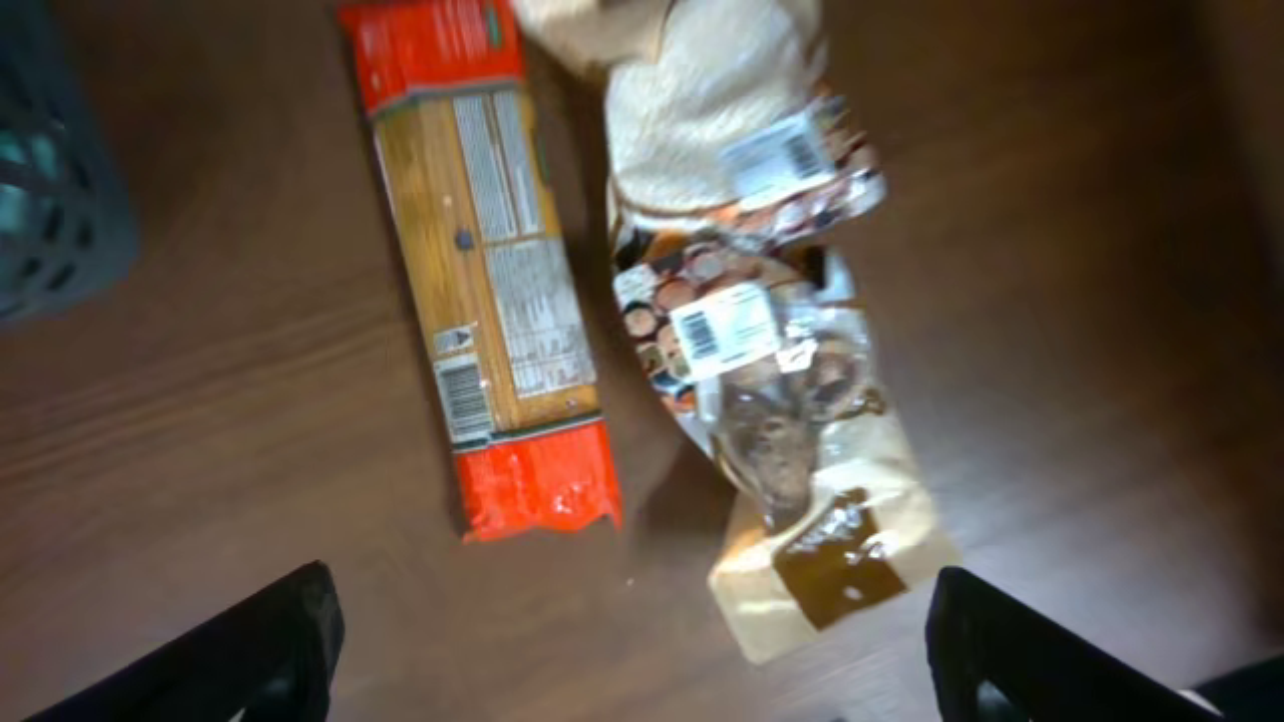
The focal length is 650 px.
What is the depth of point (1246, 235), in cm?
40.1
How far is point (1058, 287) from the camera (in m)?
0.393
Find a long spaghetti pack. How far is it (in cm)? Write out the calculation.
Location: (434, 47)
Edge pixels: (410, 282), (562, 244)
Apparent size = √((562 - 410)² + (282 - 244)²) = 157 px
Real size ≈ 8.2 cm
Depth = focal length × real size / apparent size = 650 × 8.2 / 157 = 33.9 cm
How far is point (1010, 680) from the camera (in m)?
0.075
